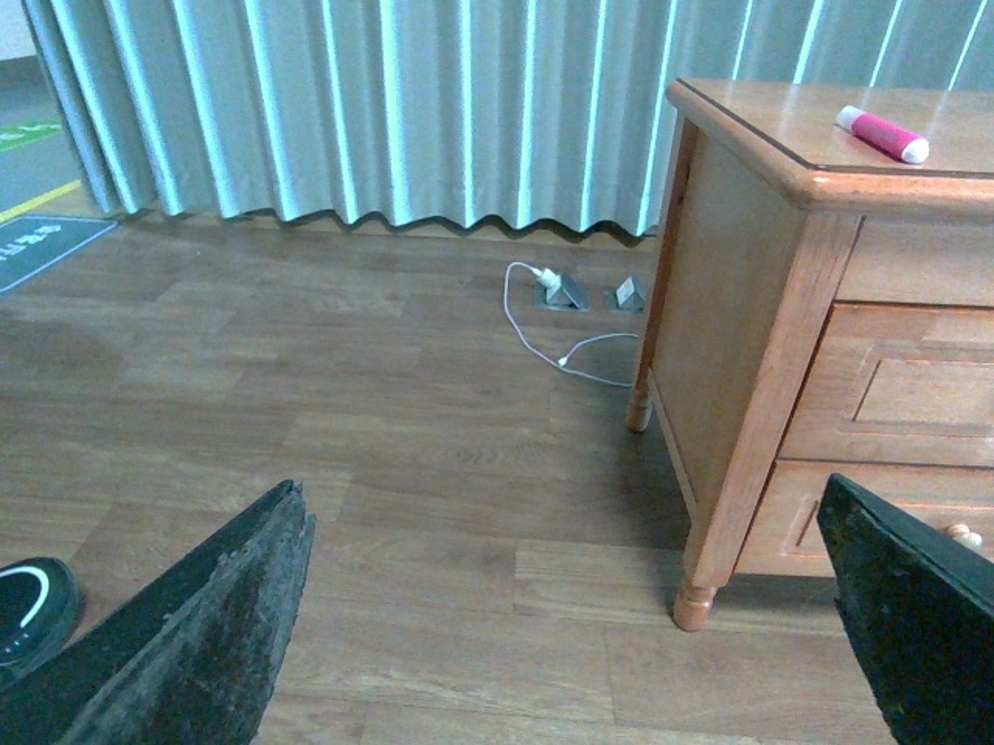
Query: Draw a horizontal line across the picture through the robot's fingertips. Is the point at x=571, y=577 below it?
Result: Yes.
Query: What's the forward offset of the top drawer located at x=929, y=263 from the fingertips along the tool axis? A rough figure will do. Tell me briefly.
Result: Still 0.33 metres.
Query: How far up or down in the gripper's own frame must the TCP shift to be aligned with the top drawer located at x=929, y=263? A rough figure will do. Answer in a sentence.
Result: The gripper should go 0.07 metres down.
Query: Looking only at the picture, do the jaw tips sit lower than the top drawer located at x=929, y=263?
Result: Yes.
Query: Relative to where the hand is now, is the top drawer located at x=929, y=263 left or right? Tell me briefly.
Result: Right, I think.
